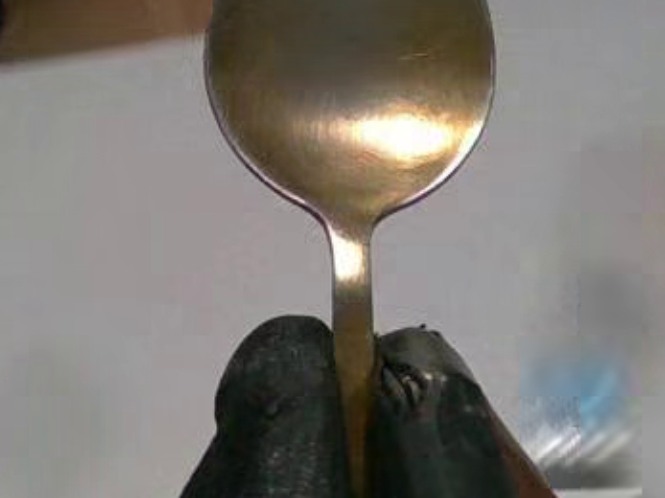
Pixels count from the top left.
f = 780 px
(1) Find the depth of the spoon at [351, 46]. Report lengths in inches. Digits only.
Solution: 4.5
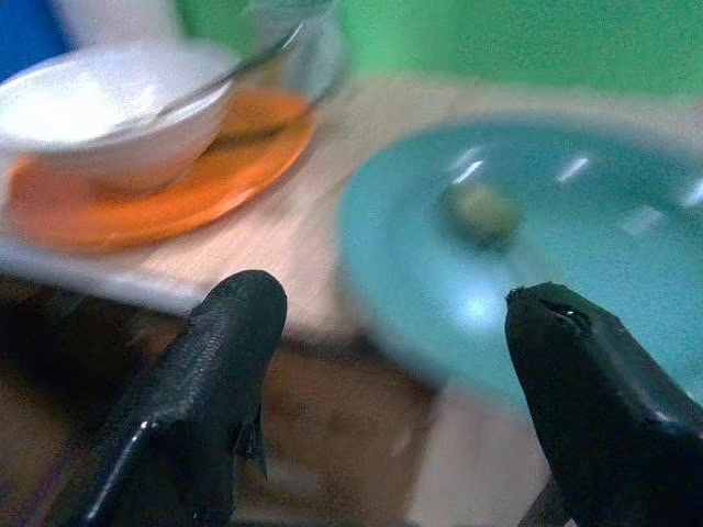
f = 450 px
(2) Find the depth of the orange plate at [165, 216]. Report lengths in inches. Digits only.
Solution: 11.4
